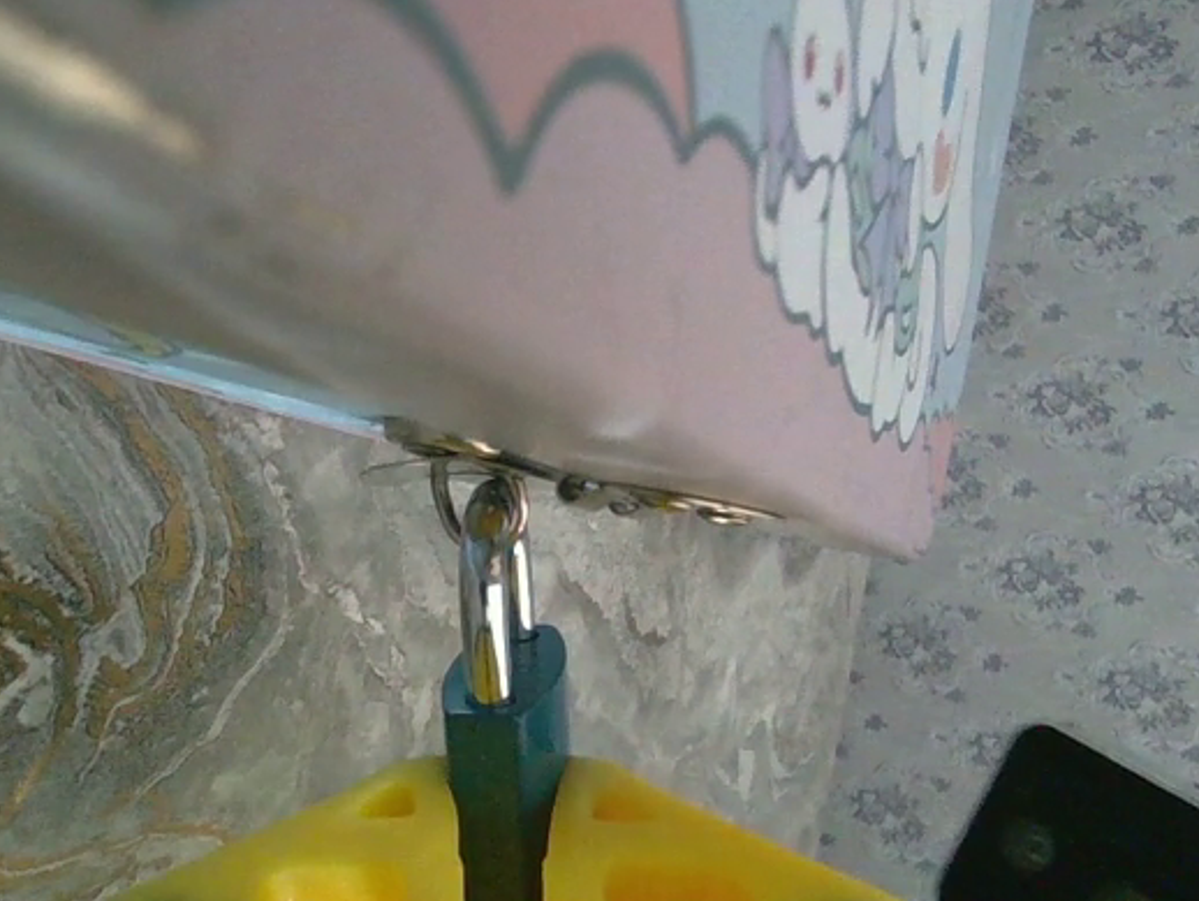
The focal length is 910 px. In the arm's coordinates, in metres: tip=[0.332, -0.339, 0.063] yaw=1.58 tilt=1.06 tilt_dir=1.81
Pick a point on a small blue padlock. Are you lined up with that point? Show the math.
Small blue padlock: pixel (508, 779)
Where the gripper would land if lowered vertically: (191, 705)
Gap right in the image: about -0.011 m, after correcting for the viewing angle (in raw pixels, the point is right of the landing spot)
Gap up in the image: about 0.012 m, after correcting for the viewing angle (in raw pixels, the point is below the landing spot)
Image right, in the arm's axes = (cos(yaw), sin(yaw)) = (cos(1.58), sin(1.58)) = (-0.009, 1.000)
Image up, in the arm's axes = (-sin(yaw), cos(yaw)) = (-1.000, -0.009)
Move = gap right * image right + gap up * image up = -0.011 * (-0.009, 1.000) + 0.012 * (-1.000, -0.009) = (-0.012, -0.011) m
New position = tip + move = (0.332, -0.339) + (-0.012, -0.011) = (0.320, -0.350) m
Length of the move = sqrt((-0.012)^2 + (-0.011)^2) = 0.016 m
Lined up (within 0.02 m)? 0.016 < 0.02, so yes
